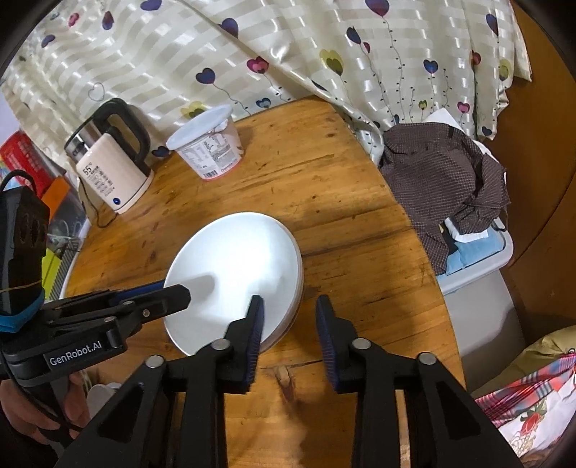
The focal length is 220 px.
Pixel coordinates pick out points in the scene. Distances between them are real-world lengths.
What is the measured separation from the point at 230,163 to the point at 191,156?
63mm

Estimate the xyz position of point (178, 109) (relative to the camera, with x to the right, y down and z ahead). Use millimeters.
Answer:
(-269, -331, 420)

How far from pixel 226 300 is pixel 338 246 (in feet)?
0.36

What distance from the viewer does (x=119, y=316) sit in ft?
0.31

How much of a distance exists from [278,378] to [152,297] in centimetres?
11.2

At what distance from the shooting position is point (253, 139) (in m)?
0.37

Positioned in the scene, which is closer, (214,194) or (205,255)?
(205,255)

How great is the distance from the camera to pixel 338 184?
0.24m

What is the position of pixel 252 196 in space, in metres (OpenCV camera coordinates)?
(-0.045, -0.061, 0.277)

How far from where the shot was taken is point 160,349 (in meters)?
0.20

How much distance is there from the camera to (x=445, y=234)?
457 mm

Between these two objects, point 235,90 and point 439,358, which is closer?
point 439,358

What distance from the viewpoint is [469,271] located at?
16.42 inches

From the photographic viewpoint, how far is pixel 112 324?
79 mm

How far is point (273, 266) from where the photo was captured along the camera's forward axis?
0.529 ft

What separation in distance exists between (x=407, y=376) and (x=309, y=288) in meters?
0.13

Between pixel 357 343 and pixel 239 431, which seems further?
pixel 239 431
